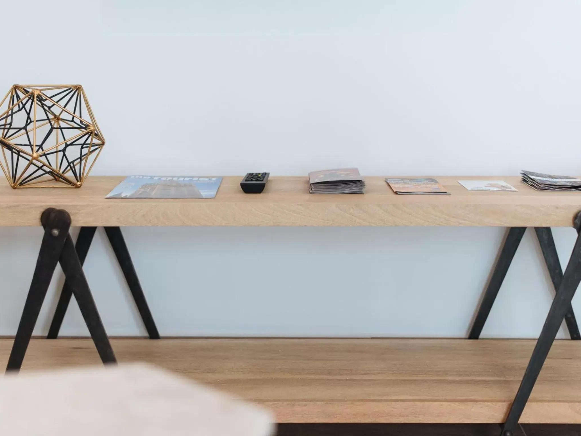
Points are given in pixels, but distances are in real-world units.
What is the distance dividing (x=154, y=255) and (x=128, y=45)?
25.2 inches

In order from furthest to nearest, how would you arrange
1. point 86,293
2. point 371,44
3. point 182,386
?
point 371,44 > point 86,293 > point 182,386

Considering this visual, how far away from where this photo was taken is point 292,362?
1444 mm

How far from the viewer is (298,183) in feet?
4.46

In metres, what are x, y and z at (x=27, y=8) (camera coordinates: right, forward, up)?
(-0.74, 1.38, 0.59)

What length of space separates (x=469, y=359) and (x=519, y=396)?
23cm

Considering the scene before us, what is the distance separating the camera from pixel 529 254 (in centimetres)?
156

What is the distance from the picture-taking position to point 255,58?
1.40 meters

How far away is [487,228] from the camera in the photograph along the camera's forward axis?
1.53 meters

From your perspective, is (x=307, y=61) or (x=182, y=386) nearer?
(x=182, y=386)

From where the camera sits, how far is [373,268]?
5.17 ft

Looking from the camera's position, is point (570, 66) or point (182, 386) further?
point (570, 66)

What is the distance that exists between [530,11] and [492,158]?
0.42 m

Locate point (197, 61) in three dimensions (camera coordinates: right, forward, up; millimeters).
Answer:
(-268, 1407, 452)

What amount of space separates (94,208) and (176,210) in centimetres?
19

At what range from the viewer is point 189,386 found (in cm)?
42

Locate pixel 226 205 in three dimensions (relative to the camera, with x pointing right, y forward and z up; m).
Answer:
(-0.15, 1.15, 0.03)

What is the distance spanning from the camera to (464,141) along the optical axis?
1.46 metres

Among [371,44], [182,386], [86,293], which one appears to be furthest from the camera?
[371,44]

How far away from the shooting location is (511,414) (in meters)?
1.26

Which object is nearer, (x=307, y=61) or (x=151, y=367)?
(x=151, y=367)

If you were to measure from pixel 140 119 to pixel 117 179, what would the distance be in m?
0.19

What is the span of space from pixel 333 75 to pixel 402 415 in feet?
3.16
